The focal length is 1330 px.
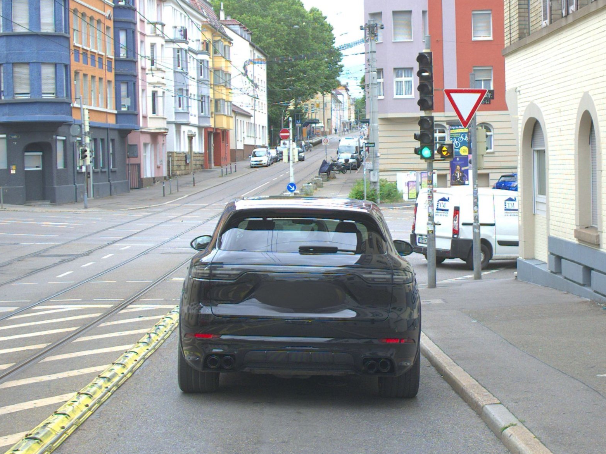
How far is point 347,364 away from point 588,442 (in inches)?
81.1

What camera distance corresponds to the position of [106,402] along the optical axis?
10282 millimetres

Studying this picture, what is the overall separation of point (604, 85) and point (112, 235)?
87.9 ft

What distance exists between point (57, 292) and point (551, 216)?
9098 millimetres

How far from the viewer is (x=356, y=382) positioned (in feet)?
33.0

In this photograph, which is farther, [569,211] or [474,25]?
[474,25]

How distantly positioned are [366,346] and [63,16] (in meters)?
58.9

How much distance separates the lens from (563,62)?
21.9 metres

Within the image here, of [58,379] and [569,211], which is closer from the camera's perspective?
[58,379]

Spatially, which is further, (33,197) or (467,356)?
(33,197)

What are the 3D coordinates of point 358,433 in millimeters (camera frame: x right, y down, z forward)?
(391, 1459, 9443)

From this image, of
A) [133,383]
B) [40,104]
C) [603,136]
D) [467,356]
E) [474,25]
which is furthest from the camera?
[474,25]

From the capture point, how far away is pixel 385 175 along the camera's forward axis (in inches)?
2528

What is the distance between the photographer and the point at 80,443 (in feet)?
28.7

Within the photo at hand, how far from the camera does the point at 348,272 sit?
9960mm

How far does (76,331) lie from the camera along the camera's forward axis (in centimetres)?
1663

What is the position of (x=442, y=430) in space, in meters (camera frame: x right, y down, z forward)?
(1.01, 1.46, 9.63)

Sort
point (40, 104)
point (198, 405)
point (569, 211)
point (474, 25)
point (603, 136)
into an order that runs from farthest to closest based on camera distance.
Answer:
1. point (474, 25)
2. point (40, 104)
3. point (569, 211)
4. point (603, 136)
5. point (198, 405)

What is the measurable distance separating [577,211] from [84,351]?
960cm

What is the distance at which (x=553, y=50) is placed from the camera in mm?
22658

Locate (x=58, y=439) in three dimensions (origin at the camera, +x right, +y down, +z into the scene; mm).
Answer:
(-1569, 1354, 8558)

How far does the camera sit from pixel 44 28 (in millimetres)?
65658

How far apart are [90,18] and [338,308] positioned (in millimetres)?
66216
